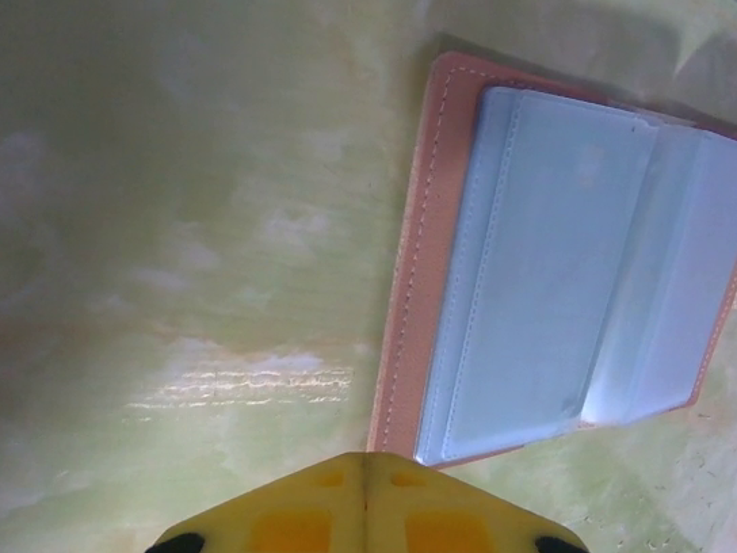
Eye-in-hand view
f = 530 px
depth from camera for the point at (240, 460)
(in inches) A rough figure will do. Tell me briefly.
It's about 5 in away.
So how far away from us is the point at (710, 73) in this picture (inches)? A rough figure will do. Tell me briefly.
Approximately 7 in.
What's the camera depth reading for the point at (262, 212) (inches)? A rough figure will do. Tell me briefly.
It's roughly 4 in from the lens.
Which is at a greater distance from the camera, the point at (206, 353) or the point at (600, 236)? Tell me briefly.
Farther: the point at (600, 236)
